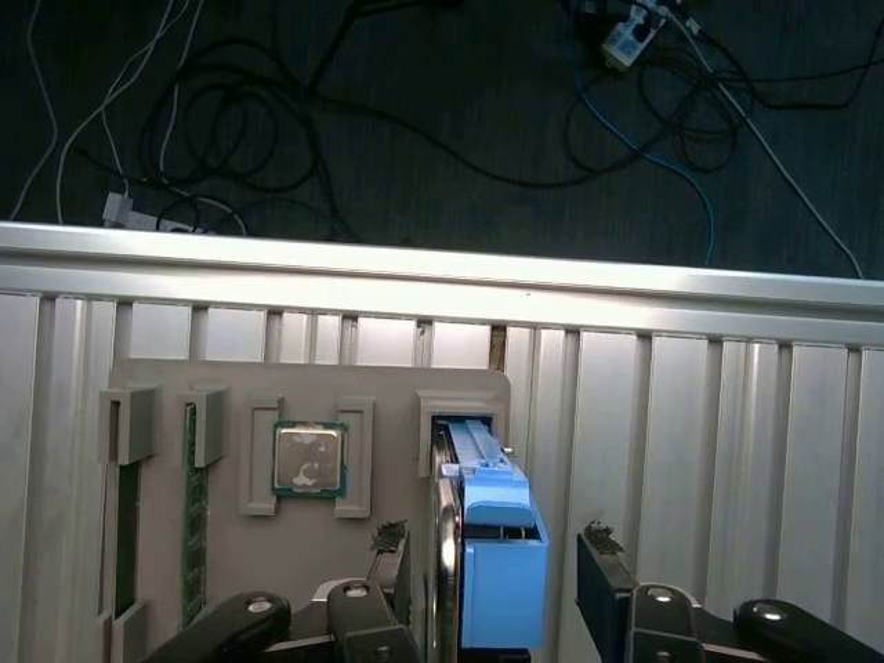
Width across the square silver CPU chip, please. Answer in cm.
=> 3
